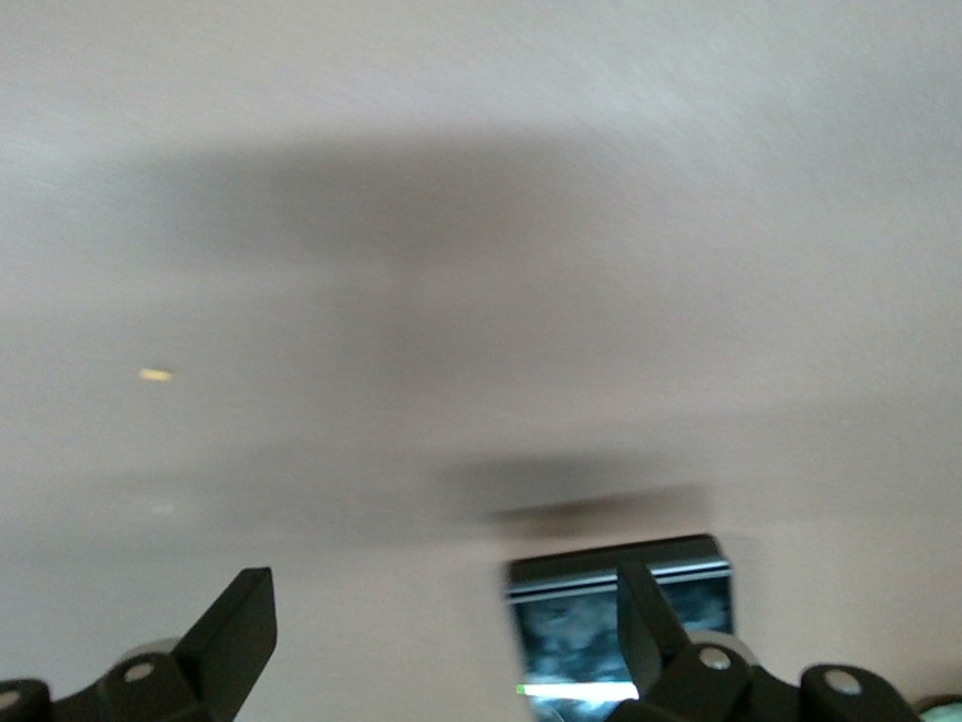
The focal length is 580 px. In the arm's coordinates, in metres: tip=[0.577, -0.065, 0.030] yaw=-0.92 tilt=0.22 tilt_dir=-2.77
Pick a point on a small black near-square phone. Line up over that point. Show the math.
Small black near-square phone: pixel (568, 637)
Where the gripper would land: (456, 515)
Gap right in the image ≈ 0.038 m
Gap up in the image ≈ -0.039 m
Image right, in the arm's axes = (cos(yaw), sin(yaw)) = (cos(-0.92), sin(-0.92)) = (0.606, -0.796)
Image up, in the arm's axes = (-sin(yaw), cos(yaw)) = (0.796, 0.606)
Move = gap right · image right + gap up · image up = 0.038 · (0.606, -0.796) + (-0.039) · (0.796, 0.606) = (-0.008, -0.054) m
Goal = tip + move = (0.577, -0.065) + (-0.008, -0.054) = (0.569, -0.119) m
Length of the move = √((-0.008)² + (-0.054)²) = 0.055 m
Lined up already (within 0.02 m)? 0.055 ≥ 0.02, so no
